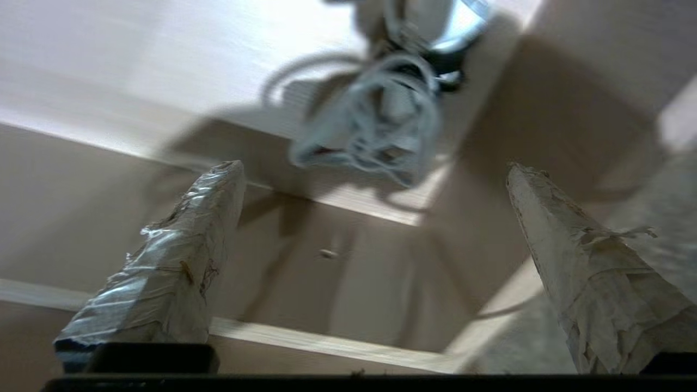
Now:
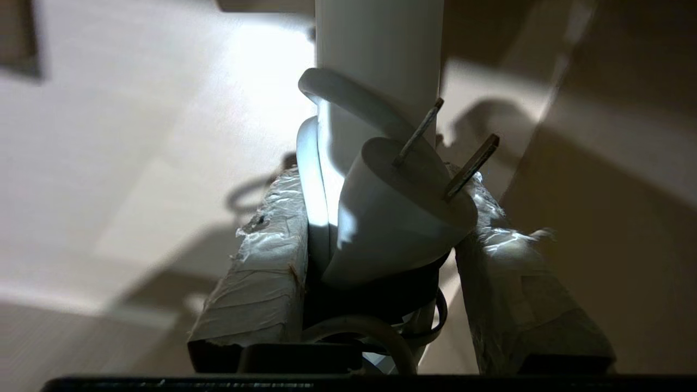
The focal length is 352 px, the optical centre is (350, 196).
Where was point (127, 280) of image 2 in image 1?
[168, 127]
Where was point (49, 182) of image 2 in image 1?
[99, 20]
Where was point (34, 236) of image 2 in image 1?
[85, 75]
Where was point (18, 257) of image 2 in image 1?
[71, 96]
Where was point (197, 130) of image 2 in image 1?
out of view
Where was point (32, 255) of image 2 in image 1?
[83, 95]
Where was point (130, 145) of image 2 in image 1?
out of view
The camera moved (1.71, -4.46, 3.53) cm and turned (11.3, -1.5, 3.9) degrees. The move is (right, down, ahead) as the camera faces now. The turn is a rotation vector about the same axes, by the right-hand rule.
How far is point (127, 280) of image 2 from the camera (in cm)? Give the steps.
Same point in image 1: (168, 127)
Lens distortion: small
With the camera's turn undone = (168, 127) rotated by (-11.3, 1.5, -3.9) degrees = (180, 209)
Shift in y = 209 - 280 = -71 px
Pixels from centre = 209 - 196 = 13 px
Depth = (focal length * move down - pixels from centre * move ahead) / shift = (352 * (-4.46) - 13 * 3.53) / (-71) = (-1569.92 - 45.89) / (-71) = -1615.81 / (-71) = 22.8 cm
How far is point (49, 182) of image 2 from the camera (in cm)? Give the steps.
Same point in image 1: (99, 20)
Lens distortion: small
With the camera's turn undone = (99, 20) rotated by (-11.3, 1.5, -3.9) degrees = (121, 117)
Shift in x = 121 - 49 = 72 px
Pixels from centre = 121 - 350 = -229 px
Depth = (focal length * move right - pixels from centre * move ahead) / shift = (352 * 1.71 - (-229) * 3.53) / 72 = (601.92 - (-808.37)) / 72 = 1410.29 / 72 = 19.6 cm
